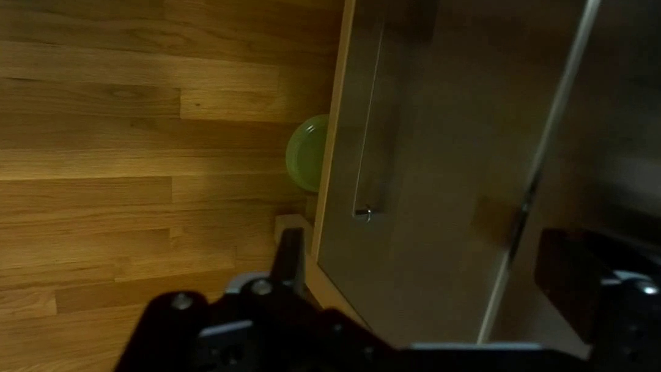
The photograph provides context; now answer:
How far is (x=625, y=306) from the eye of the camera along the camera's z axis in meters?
0.106

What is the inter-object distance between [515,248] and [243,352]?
355mm

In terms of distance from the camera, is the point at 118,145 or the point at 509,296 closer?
the point at 509,296

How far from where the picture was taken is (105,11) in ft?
2.378

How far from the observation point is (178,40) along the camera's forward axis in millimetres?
789

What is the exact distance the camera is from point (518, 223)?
16.07 inches

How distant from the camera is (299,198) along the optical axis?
1.026 meters

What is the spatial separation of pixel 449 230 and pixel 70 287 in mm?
750

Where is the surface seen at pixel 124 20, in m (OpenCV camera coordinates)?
(-0.334, -0.268, 0.742)

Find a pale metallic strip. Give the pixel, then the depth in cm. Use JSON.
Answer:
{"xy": [555, 119], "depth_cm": 37.3}

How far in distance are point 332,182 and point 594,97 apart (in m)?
0.459

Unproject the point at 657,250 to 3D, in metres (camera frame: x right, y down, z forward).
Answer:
(0.226, 0.045, 0.306)

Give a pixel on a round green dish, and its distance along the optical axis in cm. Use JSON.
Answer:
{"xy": [305, 155], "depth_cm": 96.9}

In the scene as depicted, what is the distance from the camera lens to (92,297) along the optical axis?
89.5 centimetres

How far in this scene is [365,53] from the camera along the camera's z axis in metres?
0.645

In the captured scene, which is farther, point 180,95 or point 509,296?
point 180,95

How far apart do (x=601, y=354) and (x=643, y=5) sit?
0.319 m

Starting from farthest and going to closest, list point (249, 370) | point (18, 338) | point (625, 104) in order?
point (18, 338) > point (625, 104) > point (249, 370)

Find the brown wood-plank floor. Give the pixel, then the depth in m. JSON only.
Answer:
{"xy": [96, 210], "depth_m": 0.836}

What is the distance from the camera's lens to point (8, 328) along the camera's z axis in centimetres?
84.3
